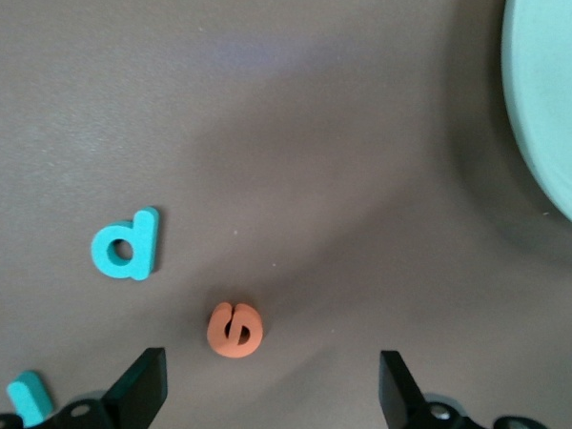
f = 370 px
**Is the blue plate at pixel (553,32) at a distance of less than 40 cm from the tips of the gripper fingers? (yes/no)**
yes

